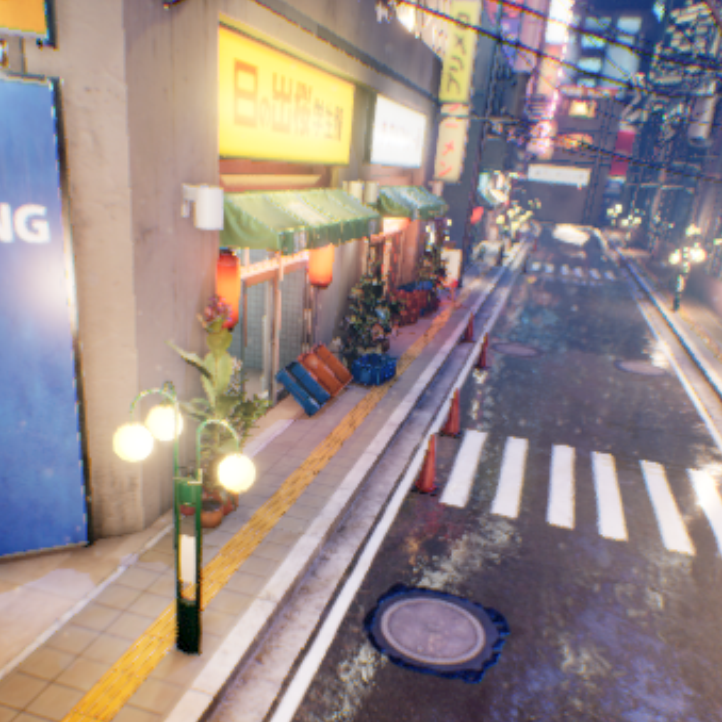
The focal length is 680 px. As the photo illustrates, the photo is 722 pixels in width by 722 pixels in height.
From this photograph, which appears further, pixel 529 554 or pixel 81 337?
pixel 529 554

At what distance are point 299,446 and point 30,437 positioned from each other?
454 cm

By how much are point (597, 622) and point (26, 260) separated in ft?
21.7

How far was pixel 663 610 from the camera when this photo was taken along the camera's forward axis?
734cm

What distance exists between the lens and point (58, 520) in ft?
22.3

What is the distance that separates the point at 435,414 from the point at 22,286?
838 centimetres

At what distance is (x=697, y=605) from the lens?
24.6 ft

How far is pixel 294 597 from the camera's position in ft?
22.6

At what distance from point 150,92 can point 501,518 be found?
21.3ft

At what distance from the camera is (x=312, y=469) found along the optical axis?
9.58 meters

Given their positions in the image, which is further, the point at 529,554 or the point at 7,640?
the point at 529,554

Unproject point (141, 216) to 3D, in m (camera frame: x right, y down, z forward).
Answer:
(-2.12, -1.34, 6.83)

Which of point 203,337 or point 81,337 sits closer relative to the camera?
point 81,337

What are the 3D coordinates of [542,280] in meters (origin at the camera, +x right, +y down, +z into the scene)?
(8.38, -3.48, 32.71)

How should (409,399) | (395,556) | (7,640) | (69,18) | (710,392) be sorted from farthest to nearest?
(710,392)
(409,399)
(395,556)
(69,18)
(7,640)

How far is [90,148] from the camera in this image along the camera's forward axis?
637 cm

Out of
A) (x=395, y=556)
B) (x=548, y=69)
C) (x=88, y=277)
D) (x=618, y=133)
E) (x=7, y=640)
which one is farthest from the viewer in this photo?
(x=618, y=133)

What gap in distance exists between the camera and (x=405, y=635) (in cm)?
648

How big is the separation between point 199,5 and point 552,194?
7297cm

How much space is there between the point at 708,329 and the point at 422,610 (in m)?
19.9

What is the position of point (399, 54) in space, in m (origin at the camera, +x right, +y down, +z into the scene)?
(0.79, -6.27, 15.51)

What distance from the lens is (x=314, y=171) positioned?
12905 millimetres

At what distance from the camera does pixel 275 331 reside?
11.6 metres
